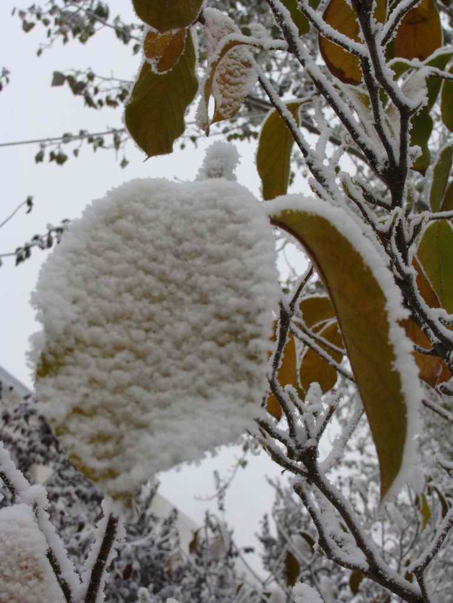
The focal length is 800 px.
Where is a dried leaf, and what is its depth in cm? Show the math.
Location: (161, 103)
Edges: (141, 148), (191, 35)
Size in the image = sqrt((191 - 141)^2 + (148 - 35)^2) = 124 px
Physical size: about 6.5 cm
Depth = focal length * physical size / size in the image = 800 * 6.5 / 124 = 41.9 cm
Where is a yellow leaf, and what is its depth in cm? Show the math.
Location: (361, 323)
Edges: (318, 200), (400, 484)
Size in the image = sqrt((400 - 318)^2 + (484 - 200)^2) = 296 px
Physical size: about 9.0 cm
Depth = focal length * physical size / size in the image = 800 * 9.0 / 296 = 24.3 cm
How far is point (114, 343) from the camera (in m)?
0.24
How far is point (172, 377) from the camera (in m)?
0.24
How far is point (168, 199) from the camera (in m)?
0.26
